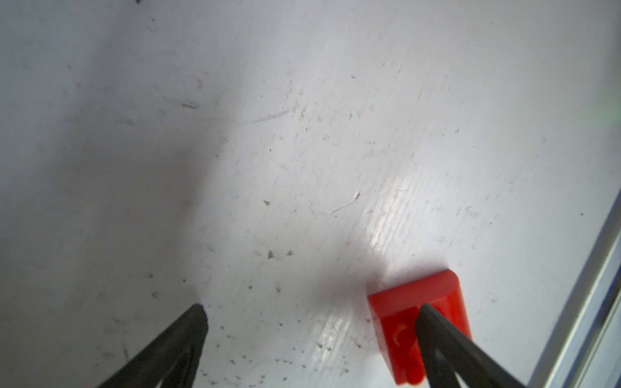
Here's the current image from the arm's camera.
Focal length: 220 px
[request] For point (181, 245) and point (452, 339), which is farther from the camera? Use a full sentence.
[reply] Given point (181, 245) and point (452, 339), the farther one from the lens is point (181, 245).
[request] If I'm looking through this camera, how far away is point (251, 262), in metres? Use a full sentence.
[reply] In this image, the depth of point (251, 262) is roughly 0.112 meters.
[request] Judging from the image, how far is point (296, 296) from point (358, 265), in metres? Use a full sentence.
[reply] The estimated distance from point (358, 265) to point (296, 296) is 0.036 meters.
[request] Can you tell how far point (164, 116) is from the camera, in metres? Use a full sentence.
[reply] As far as I can tell, point (164, 116) is 0.107 meters from the camera.
[request] Need depth of point (550, 297) from the camera. (in metres) Use a full sentence.
[reply] Along the camera's viewing axis, point (550, 297) is 0.120 meters out.
